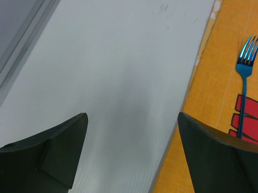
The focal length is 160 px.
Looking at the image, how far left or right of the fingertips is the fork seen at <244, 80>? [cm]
Right 15.9 cm.
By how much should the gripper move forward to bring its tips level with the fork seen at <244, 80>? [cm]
8.1 cm.
